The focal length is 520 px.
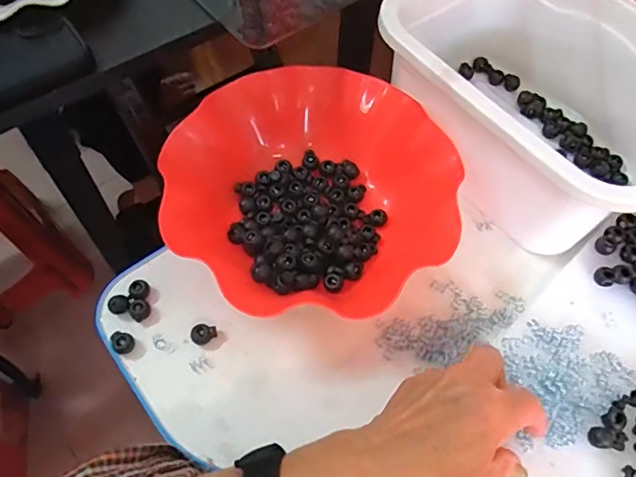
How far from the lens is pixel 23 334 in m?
0.998

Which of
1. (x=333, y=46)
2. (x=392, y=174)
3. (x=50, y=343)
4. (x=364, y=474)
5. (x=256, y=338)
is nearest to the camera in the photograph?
(x=364, y=474)

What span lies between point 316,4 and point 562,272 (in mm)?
296

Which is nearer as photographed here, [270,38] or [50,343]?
[270,38]

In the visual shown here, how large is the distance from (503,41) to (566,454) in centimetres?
37.9

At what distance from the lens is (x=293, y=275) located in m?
0.388

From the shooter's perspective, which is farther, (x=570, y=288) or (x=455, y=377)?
(x=570, y=288)

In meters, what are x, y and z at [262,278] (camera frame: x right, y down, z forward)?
(-0.042, 0.030, 0.399)

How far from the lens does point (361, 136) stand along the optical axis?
461mm

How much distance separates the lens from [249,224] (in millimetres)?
434

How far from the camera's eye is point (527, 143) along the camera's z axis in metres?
0.373

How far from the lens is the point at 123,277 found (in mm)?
421

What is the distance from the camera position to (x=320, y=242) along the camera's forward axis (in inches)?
16.39

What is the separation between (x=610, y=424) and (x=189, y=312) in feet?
1.033

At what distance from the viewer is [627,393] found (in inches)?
14.87

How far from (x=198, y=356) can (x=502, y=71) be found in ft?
1.336

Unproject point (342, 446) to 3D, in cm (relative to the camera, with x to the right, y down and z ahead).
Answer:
(1.4, 11.7, 29.5)

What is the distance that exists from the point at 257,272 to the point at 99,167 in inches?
36.76

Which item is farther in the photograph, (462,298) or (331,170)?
(331,170)

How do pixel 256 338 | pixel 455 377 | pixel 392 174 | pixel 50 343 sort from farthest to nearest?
1. pixel 50 343
2. pixel 392 174
3. pixel 256 338
4. pixel 455 377

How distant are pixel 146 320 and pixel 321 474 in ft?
0.629

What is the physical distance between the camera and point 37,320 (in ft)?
3.298

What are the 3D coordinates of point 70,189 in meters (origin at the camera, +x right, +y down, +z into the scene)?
(-0.228, -0.045, 0.483)
